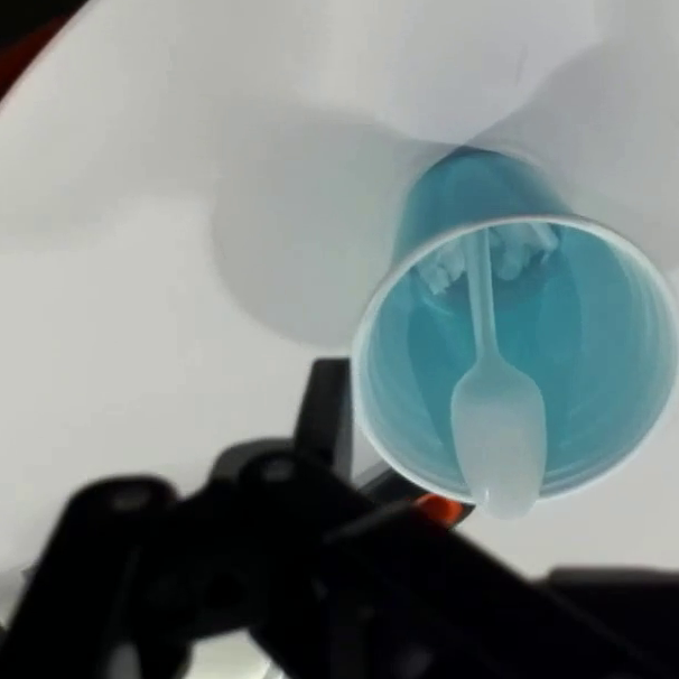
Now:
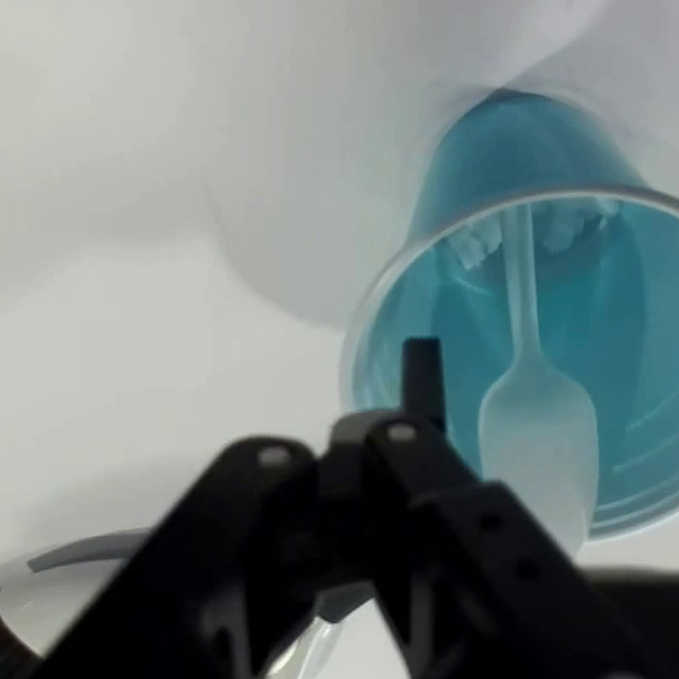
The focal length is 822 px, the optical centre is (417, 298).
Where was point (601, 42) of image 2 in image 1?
[542, 111]
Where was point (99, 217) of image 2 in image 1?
[117, 249]
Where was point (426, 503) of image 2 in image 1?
on the gripper
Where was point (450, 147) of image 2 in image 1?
[421, 193]
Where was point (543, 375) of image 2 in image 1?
[502, 372]
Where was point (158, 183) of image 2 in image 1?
[171, 220]
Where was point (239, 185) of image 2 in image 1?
[241, 223]
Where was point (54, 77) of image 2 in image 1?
[89, 130]
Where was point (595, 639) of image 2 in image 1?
on the gripper
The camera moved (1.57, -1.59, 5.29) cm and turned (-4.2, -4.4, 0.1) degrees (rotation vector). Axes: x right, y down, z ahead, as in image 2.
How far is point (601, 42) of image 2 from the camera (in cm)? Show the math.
Match in image 1: (542, 111)
Lens distortion: small
With the camera's turn undone = (542, 111) rotated by (4.2, 4.4, -0.1) degrees = (610, 43)
Parallax in x = 610 - 601 = 9 px, too small to triangulate
Depth by eye ≈ 26.3 cm
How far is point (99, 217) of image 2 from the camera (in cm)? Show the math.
Match in image 1: (117, 249)
Lens distortion: small
With the camera's turn undone = (117, 249) rotated by (4.2, 4.4, -0.1) degrees = (185, 191)
Parallax in x = 185 - 99 = 86 px
Pixels from centre = 185 - 417 = -232 px
Depth = (focal length * move right - pixels from centre * move ahead) / parallax = (822 * 1.57 - (-232) * 5.29) / 86 = (1290.54 - (-1227.28)) / 86 = 2517.82 / 86 = 29.3 cm
